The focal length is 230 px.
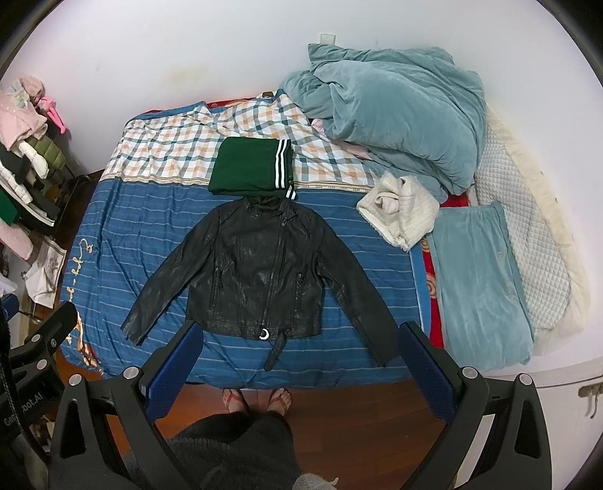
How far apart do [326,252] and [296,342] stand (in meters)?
0.298

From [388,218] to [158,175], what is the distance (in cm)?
98.8

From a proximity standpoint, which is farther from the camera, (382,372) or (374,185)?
(374,185)

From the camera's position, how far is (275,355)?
0.590 m

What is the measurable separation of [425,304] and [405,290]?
0.087 meters

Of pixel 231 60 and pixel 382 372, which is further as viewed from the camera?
pixel 231 60

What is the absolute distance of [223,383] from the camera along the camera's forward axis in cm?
58.3

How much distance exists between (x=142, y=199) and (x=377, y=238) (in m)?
0.964

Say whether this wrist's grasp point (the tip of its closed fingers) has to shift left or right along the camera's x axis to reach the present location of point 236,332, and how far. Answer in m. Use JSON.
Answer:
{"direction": "left", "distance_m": 0.192}

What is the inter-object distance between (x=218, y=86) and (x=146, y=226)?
914 millimetres

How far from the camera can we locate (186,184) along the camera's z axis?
0.840 metres

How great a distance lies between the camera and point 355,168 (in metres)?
0.903

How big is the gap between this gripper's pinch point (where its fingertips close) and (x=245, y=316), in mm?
555

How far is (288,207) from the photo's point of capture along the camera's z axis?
0.802 metres

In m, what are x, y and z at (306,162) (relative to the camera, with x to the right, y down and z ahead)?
(0.015, -0.369, 0.897)

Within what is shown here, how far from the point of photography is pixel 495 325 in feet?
1.859

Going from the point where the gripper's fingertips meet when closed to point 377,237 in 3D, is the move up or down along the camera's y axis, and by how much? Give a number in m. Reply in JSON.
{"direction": "up", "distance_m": 0.092}

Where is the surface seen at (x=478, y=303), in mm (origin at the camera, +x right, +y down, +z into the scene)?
(611, 177, 622)

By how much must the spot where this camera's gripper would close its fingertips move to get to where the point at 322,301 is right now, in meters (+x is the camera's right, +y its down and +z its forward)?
(0.057, 0.108, 0.548)

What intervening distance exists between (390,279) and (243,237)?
1.661ft

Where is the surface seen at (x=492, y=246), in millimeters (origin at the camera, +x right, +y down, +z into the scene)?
(739, -26, 679)

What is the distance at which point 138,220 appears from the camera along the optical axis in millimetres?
753

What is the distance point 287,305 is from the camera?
0.662 meters

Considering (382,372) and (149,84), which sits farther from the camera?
(149,84)

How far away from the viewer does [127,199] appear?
30.94 inches
